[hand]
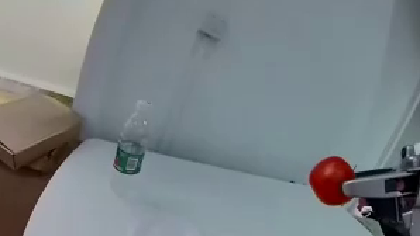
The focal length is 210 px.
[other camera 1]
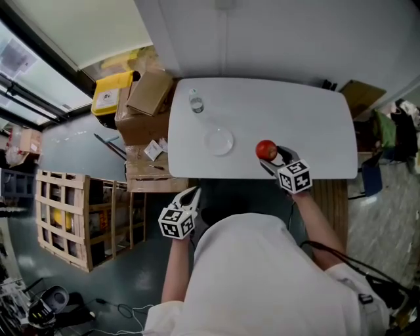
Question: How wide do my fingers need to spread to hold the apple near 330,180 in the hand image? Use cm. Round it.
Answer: Approximately 6 centimetres

